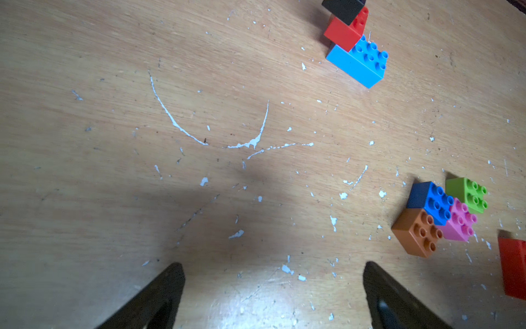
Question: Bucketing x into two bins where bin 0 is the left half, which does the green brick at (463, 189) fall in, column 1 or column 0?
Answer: Column 1

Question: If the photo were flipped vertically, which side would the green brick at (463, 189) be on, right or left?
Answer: Right

